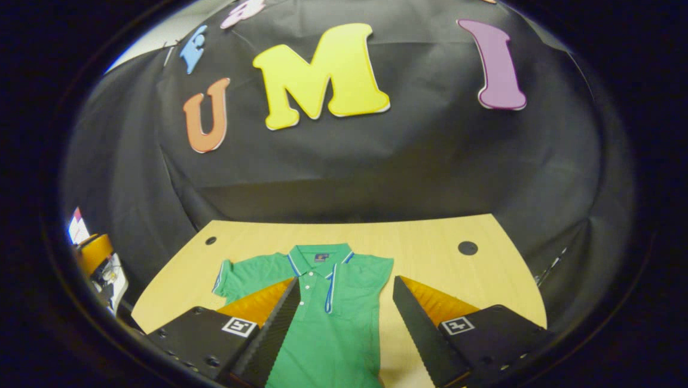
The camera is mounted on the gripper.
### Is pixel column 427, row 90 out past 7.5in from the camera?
Yes.

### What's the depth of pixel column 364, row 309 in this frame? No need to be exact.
0.30m, roughly.

